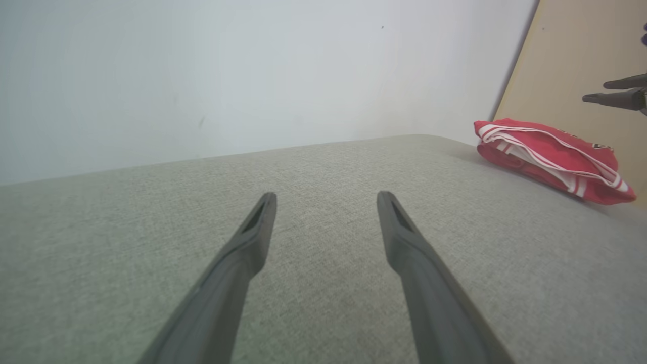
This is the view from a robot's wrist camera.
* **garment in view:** 1
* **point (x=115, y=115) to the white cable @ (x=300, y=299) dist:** not in the image
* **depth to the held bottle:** can't see any held bottle
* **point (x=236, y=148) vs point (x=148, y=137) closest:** point (x=148, y=137)
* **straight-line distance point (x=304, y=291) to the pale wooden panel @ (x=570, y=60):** 1.13 m
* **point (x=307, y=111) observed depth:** 0.51 m
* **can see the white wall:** 1
